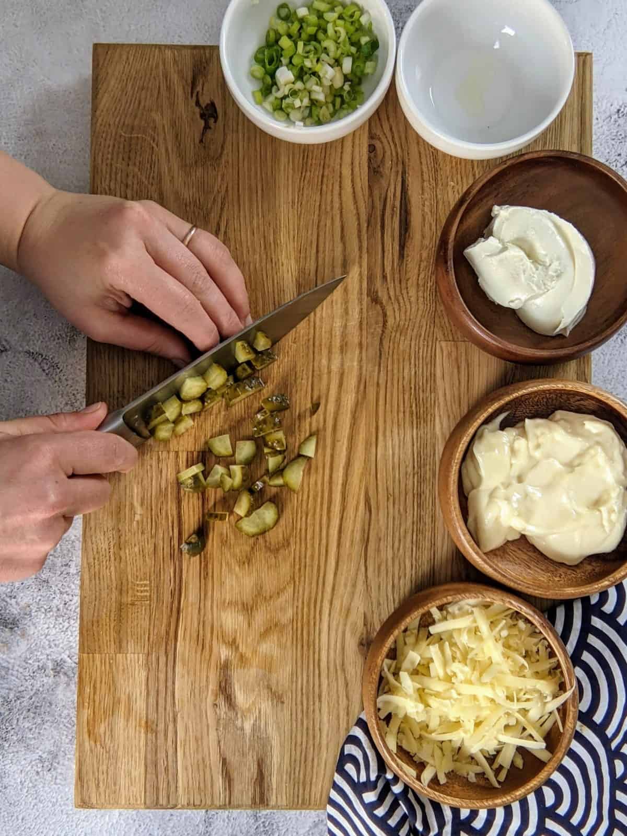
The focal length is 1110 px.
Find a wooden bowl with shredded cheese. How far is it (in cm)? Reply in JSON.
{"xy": [469, 696], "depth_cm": 63.7}
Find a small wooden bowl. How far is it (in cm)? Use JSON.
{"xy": [457, 782], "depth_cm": 64.1}
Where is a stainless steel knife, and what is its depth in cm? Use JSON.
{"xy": [217, 355], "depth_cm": 64.9}
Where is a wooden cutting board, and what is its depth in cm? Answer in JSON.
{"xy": [368, 489], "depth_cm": 67.3}
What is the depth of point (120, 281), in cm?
62.7
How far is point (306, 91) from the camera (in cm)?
65.5
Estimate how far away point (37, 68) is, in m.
0.772
